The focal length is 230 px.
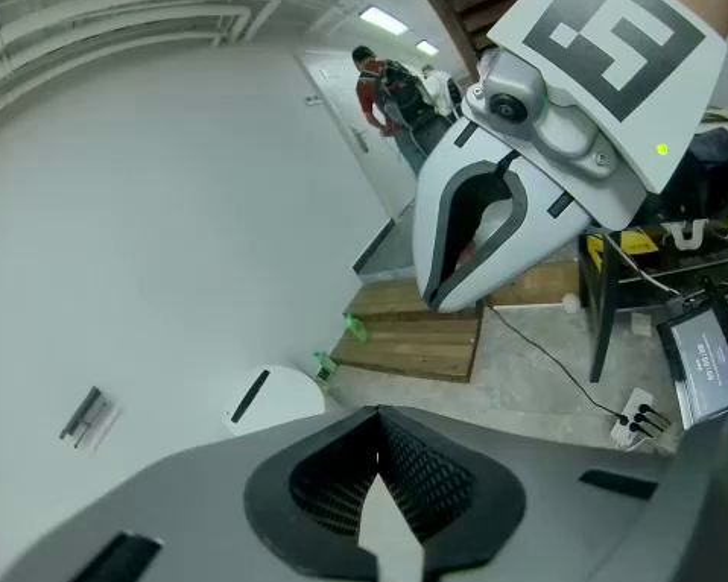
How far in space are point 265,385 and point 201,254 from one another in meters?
0.796

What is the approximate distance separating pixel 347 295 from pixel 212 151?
144.2 centimetres

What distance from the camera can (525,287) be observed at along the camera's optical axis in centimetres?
112.4

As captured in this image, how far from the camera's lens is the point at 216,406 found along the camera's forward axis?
110.3 centimetres

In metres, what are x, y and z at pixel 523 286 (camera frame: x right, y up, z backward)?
(0.894, 0.026, -1.126)

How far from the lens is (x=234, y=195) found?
1302 millimetres

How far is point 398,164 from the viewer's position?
2742mm

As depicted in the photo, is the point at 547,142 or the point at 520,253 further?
the point at 520,253

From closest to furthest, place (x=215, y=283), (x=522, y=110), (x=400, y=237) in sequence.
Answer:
(x=522, y=110) < (x=215, y=283) < (x=400, y=237)

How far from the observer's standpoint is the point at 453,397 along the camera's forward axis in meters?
1.053

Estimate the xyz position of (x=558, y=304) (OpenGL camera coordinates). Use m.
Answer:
(1.095, -0.078, -1.052)

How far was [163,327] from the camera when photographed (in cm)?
96.9

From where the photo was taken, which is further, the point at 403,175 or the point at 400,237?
the point at 403,175

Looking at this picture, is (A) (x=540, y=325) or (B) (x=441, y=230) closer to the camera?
(B) (x=441, y=230)

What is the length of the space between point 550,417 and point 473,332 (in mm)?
566

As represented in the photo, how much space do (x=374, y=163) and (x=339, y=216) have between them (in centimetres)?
95.3

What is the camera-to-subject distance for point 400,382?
51.34 inches

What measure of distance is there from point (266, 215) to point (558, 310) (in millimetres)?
1889

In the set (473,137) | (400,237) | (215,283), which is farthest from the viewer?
(400,237)

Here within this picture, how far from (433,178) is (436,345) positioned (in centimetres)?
122.9

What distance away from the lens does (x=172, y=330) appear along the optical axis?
999 millimetres

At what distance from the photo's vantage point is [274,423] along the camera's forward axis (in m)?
0.876

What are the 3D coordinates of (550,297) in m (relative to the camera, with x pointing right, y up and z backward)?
(1.043, -0.035, -1.062)
